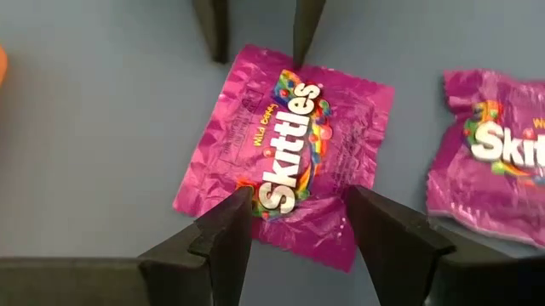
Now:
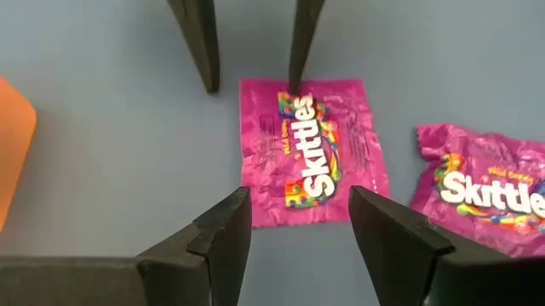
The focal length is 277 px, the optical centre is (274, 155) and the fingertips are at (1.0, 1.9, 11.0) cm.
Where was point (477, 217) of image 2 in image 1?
[516, 177]
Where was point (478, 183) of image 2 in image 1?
[519, 137]
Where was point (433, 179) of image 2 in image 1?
[463, 133]
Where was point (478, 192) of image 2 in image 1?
[518, 148]
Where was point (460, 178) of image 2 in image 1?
[497, 130]
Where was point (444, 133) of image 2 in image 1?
[478, 78]
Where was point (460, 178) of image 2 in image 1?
[497, 131]
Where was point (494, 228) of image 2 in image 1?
[537, 191]
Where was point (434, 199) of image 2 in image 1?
[463, 155]
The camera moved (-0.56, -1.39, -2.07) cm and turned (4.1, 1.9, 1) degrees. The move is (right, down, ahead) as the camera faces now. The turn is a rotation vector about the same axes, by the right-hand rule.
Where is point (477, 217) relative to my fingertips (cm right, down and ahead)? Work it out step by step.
Match in image 1: (516, 177)
Lens distortion: small
Corrected for the turn = (516, 177) rotated by (-4.1, -1.9, -1) degrees = (503, 192)
Disparity in x = 503 - 477 = 26 px
Pixels from centre = 503 - 274 = 229 px
Depth = (focal length * move right - pixels from centre * move ahead) / disparity = (277 * (-0.56) - 229 * (-2.07)) / 26 = (-155.12 - (-474.03)) / 26 = 318.91 / 26 = 12.3 cm
Right of the camera = (x - centre x) * depth / focal length = (477 - 274) * 12.3 / 277 = 9.0 cm
Down from the camera = (y - centre y) * depth / focal length = (217 - 155) * 12.3 / 277 = 2.8 cm
From the fingertips = (right, down, depth) - fingertips = (9.0, 2.8, 12.3) - (1.0, 1.9, 11.0) = (8.0, 0.9, 1.3) cm
Between the fingers? no
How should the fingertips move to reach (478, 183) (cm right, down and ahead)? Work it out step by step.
Match in image 1: (519, 137)
Lens distortion: small
Corrected for the turn = (519, 137) rotated by (-4.1, -1.9, -1) degrees = (502, 153)
Disparity in y = 153 - 183 = -30 px
Pixels from centre = 153 - 155 = -2 px
Depth = (focal length * move down - pixels from centre * move ahead) / disparity = (277 * (-1.39) - (-2) * (-2.07)) / (-30) = (-385.03 - 4.14) / (-30) = -389.17 / (-30) = 13.0 cm
Right of the camera = (x - centre x) * depth / focal length = (478 - 274) * 13.0 / 277 = 9.6 cm
Down from the camera = (y - centre y) * depth / focal length = (183 - 155) * 13.0 / 277 = 1.3 cm
From the fingertips = (right, down, depth) - fingertips = (9.6, 1.3, 13.0) - (1.0, 1.9, 11.0) = (8.6, -0.6, 2.0) cm
Between the fingers? no
